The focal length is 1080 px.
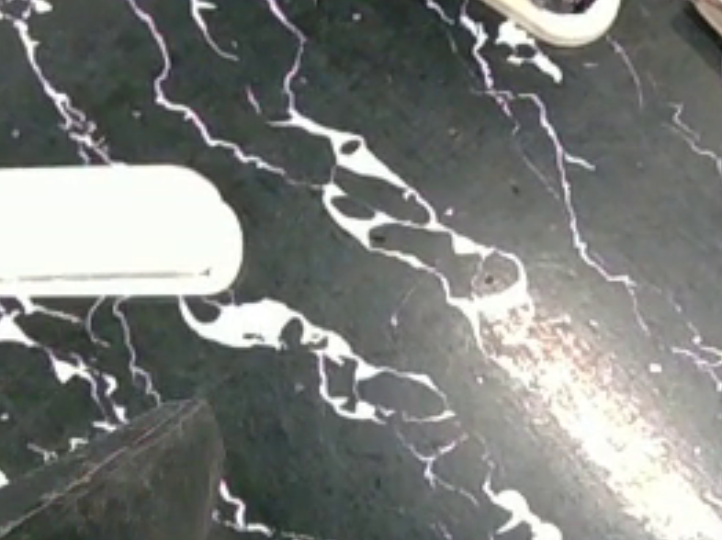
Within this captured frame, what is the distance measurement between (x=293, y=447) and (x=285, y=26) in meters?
0.134

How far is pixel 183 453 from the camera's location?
14.1cm

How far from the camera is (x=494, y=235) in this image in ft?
1.138

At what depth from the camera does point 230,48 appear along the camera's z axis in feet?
1.160

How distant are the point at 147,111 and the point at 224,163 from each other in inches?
1.13

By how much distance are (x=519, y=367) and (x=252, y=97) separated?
0.396ft

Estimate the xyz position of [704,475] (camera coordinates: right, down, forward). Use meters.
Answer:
(0.111, 0.067, 0.337)

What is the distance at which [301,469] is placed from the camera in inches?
13.13

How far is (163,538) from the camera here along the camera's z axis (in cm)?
13.5

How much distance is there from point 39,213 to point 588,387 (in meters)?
0.170

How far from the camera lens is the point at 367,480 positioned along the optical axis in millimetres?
334

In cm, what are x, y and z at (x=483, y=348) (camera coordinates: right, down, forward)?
(3.9, 2.5, 34.1)

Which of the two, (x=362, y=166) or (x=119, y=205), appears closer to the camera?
(x=119, y=205)

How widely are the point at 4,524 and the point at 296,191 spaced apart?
248 mm

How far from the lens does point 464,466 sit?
13.19 inches

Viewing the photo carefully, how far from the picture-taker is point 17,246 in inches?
11.59

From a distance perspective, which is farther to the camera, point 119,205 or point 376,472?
point 376,472

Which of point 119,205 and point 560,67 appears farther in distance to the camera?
point 560,67

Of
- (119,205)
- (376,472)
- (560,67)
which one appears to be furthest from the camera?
(560,67)

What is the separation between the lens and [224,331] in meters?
0.340

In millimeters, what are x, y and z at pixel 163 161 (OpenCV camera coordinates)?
(-60, -34, 347)

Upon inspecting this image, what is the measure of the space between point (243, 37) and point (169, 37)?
0.90 inches

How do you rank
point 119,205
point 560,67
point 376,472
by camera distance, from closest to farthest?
point 119,205, point 376,472, point 560,67
